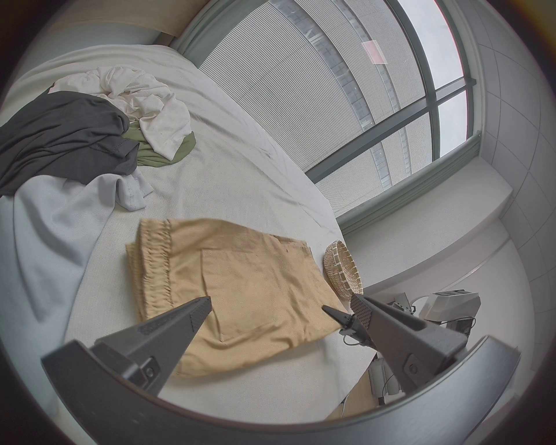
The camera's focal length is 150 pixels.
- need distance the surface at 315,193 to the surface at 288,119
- 64.0 cm
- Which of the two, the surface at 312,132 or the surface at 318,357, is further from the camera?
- The surface at 312,132
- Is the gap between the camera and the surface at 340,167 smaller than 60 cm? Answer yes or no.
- No
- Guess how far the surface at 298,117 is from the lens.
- 104.9 cm
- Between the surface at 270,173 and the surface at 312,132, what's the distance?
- 88.0 cm
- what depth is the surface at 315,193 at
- 119.4 cm
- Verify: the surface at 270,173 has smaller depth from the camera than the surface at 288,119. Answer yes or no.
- Yes
